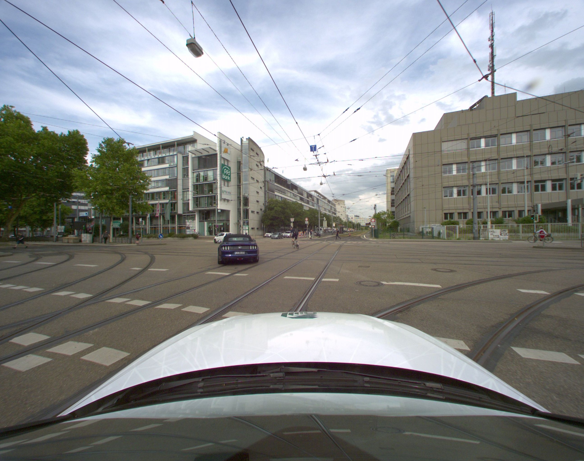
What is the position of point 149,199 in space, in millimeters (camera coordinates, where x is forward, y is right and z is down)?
(60970, -40807, -8293)

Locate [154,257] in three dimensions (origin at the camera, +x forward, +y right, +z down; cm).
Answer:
(1342, -867, 174)

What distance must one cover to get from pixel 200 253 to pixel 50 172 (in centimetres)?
3978

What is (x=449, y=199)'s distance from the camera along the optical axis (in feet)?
145

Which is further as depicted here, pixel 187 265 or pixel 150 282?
pixel 187 265

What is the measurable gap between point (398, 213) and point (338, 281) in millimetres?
81935

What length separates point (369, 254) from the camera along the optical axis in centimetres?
1337

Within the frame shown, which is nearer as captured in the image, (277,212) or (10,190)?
(10,190)

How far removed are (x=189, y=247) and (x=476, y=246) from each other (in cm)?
2584

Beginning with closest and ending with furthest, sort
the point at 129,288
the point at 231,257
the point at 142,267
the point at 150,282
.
the point at 129,288 < the point at 150,282 < the point at 231,257 < the point at 142,267

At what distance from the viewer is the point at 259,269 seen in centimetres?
879

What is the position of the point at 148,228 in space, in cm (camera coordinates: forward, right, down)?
(6209, -4207, -17)

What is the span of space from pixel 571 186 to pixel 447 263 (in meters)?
50.7

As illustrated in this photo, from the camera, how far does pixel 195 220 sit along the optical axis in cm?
5700

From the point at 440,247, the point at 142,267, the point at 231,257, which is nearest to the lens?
the point at 231,257

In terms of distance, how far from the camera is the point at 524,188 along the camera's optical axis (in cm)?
4038

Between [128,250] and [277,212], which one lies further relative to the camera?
[277,212]

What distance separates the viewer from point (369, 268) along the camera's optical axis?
8.59m

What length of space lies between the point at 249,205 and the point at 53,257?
4142 centimetres

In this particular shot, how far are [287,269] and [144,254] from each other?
12856 millimetres

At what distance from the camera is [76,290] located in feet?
19.6

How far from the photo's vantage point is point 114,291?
19.1 feet

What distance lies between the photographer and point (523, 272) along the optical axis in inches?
288
